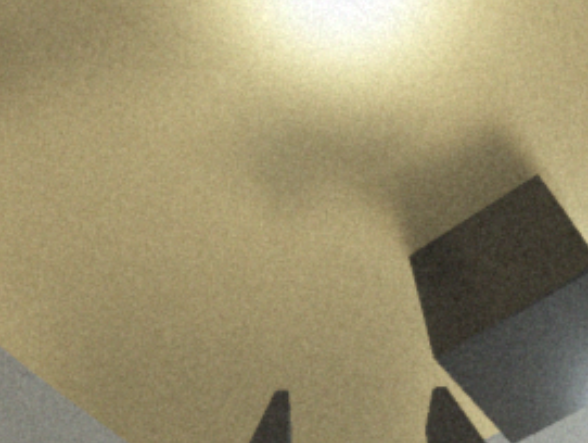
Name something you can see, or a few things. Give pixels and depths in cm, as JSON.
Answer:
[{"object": "block", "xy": [523, 313], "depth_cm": 12.3}]

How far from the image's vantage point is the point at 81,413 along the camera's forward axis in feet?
0.686

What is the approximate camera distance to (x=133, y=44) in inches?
5.49

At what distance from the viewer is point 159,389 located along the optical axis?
0.199 m

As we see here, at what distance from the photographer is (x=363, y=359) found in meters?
0.190

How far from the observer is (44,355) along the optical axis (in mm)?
192
